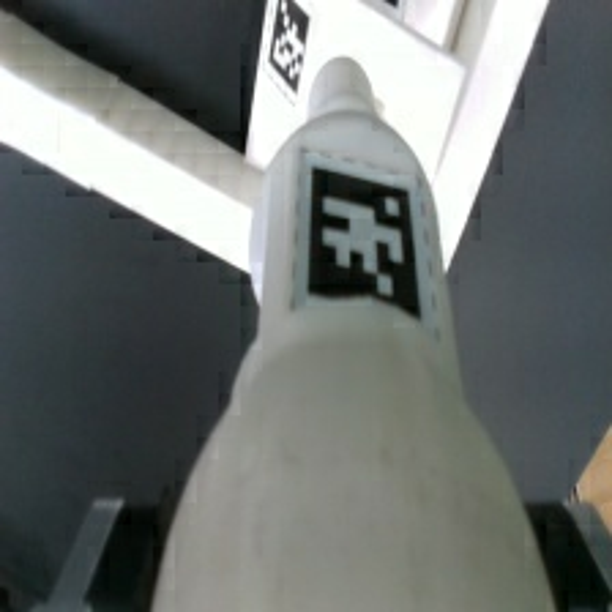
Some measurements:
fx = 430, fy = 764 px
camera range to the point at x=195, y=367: 11 inches
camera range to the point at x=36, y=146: 8 inches
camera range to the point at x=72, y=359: 11 inches
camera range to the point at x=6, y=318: 10 inches
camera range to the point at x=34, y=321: 10 inches
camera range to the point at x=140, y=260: 10 inches
